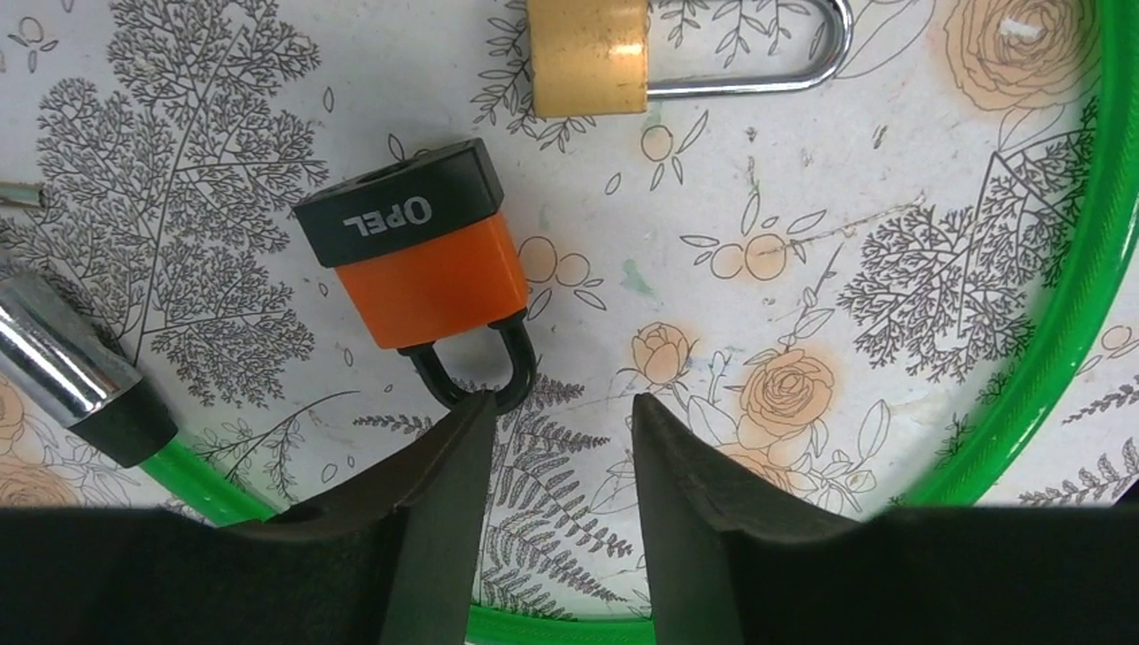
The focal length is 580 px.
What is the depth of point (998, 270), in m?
0.153
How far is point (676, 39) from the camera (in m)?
0.134
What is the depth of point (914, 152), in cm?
14.2
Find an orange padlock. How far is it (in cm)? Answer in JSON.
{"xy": [423, 249], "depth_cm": 13.1}
